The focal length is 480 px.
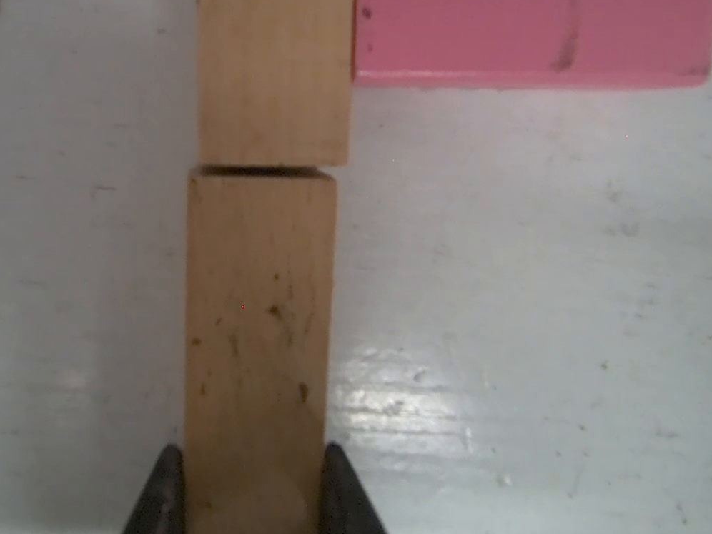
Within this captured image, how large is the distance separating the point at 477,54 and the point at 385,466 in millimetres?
79

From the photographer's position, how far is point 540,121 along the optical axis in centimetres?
9.9

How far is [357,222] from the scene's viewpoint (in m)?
0.096

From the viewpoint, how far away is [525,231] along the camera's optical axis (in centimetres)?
10.5

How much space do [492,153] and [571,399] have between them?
0.053 metres

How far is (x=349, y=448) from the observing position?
10.9 cm

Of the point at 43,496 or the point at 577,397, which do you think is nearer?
the point at 43,496

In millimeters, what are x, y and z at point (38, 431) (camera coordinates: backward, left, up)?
(-89, 63, -31)

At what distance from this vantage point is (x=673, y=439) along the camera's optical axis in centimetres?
12.8

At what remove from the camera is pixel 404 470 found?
0.372ft

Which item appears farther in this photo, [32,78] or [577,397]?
[577,397]

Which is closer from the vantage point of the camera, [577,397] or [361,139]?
[361,139]

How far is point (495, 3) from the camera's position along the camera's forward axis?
78 millimetres

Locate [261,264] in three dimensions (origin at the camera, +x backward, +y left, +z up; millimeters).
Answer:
(-77, 15, 1)

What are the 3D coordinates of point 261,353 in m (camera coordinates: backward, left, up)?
(-0.081, 0.016, -0.013)

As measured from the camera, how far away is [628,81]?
0.089m

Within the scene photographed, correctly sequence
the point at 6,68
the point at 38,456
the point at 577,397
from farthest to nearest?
the point at 577,397
the point at 38,456
the point at 6,68

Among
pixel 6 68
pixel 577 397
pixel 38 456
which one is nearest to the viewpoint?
pixel 6 68

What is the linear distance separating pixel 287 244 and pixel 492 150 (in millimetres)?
46

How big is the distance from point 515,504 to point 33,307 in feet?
0.356

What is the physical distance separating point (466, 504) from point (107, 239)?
0.304 ft

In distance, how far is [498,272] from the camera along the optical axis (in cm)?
10.6

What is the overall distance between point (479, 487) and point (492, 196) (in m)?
0.059
